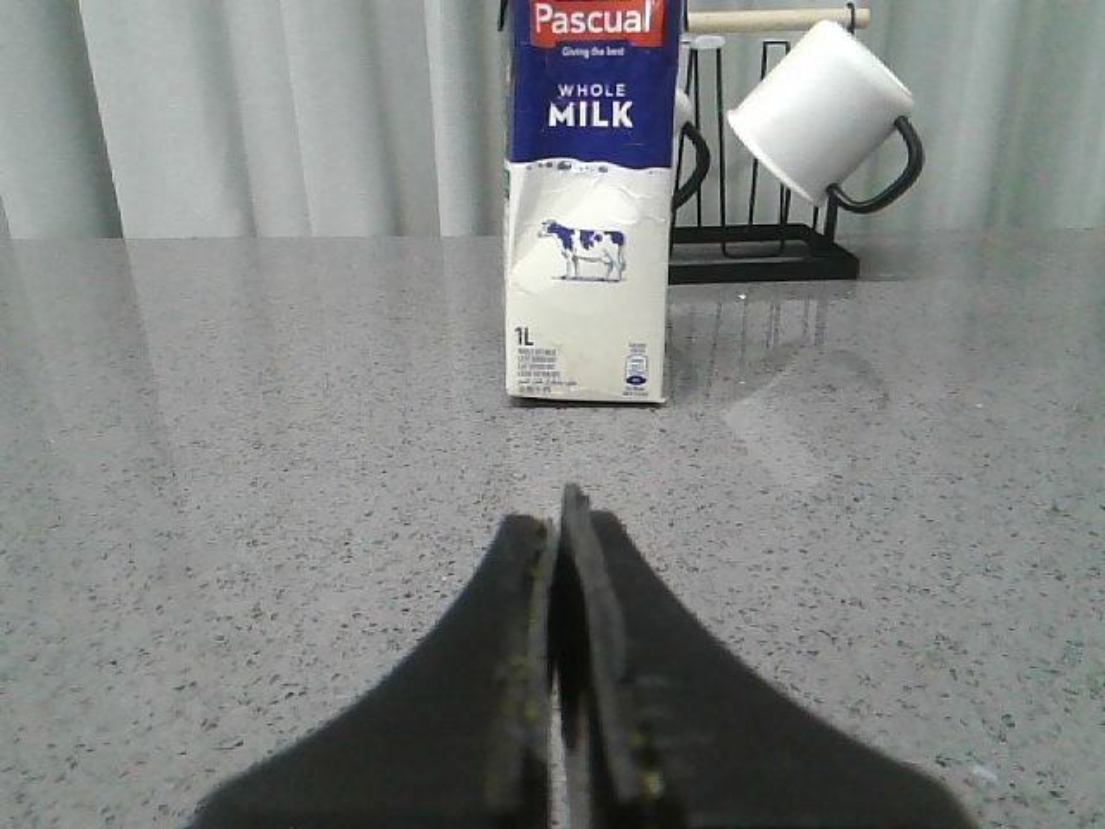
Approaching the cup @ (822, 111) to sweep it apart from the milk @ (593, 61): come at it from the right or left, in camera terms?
Left.
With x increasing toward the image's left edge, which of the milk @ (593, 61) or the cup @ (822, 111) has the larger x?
The milk.
